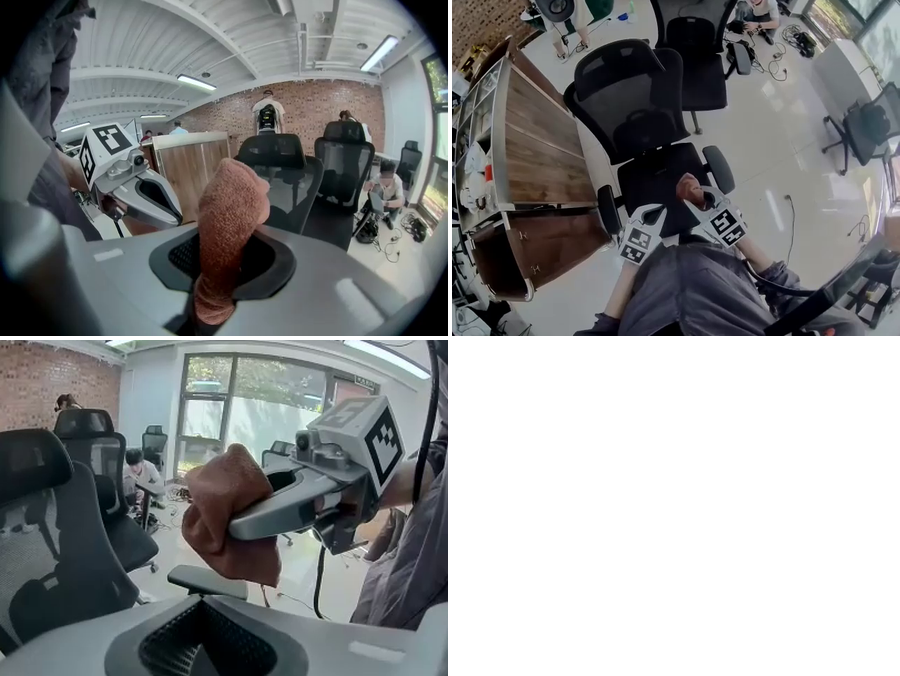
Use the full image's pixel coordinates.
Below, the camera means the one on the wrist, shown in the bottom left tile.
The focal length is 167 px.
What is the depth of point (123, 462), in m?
1.070
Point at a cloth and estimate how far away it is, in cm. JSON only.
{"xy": [224, 518], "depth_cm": 13.8}
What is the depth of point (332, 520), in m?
0.147
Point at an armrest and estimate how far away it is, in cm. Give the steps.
Pixel: (207, 582)
Edges: (167, 577), (247, 585)
Size in pixels = √((247 − 167)² + (585 − 577)²) = 80 px
Actual size ≈ 23.8 cm
Depth = focal length × actual size ÷ size in pixels = 167 × 23.8 ÷ 80 = 49.7 cm
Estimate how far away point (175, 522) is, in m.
2.127
